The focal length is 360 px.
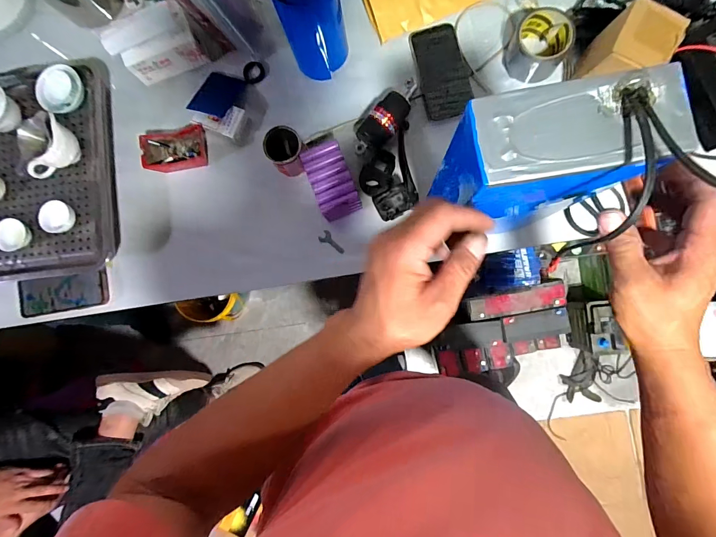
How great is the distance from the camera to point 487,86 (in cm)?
63.2

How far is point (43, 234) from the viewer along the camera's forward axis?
2.110ft

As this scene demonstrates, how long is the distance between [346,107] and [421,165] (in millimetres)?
197

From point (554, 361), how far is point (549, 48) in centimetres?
105.0

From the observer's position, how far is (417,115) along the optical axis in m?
0.644

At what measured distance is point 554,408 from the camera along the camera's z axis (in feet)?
4.231

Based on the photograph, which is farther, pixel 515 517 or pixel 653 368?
pixel 653 368

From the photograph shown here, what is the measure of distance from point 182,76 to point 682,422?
0.833 m

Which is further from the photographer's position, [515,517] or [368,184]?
[368,184]

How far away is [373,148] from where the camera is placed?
2.060 ft

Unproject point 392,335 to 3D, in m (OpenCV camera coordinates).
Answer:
(0.027, 0.054, 0.287)

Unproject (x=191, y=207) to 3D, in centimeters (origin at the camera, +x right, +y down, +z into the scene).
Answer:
(-31.5, -11.6, 68.2)

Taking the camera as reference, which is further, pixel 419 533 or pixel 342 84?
pixel 342 84

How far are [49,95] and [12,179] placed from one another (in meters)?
0.164

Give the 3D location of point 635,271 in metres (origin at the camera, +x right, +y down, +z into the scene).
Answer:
(0.228, 0.003, 0.296)

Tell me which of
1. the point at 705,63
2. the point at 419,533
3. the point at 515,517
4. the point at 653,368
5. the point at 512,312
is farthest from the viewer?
the point at 512,312

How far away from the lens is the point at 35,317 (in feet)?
2.168

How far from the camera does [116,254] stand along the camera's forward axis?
0.650 m

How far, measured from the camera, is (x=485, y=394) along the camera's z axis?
0.396 metres

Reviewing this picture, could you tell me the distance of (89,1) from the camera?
0.659 metres

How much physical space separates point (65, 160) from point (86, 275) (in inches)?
8.01

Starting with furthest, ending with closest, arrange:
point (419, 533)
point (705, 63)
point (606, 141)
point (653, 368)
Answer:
point (705, 63) > point (653, 368) > point (606, 141) > point (419, 533)

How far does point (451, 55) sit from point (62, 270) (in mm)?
765
